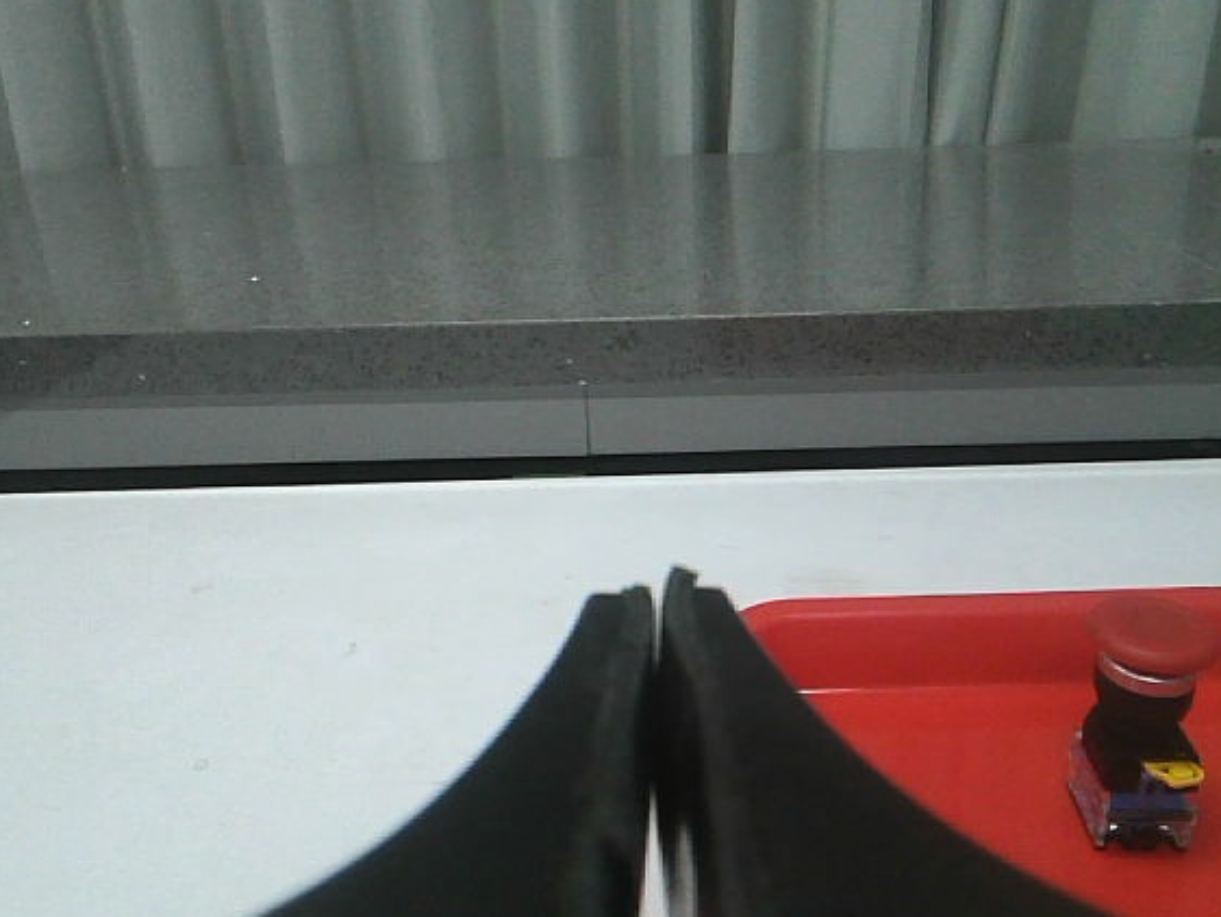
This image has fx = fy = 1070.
Question: To put the red tray at column 963, row 694 dead centre, is aiming the camera a bit more to the left the correct fix?
Answer: no

Question: Where would the red button at column 1156, row 635 land, top or bottom, once the image is given a quarter-turn counterclockwise?
Answer: top

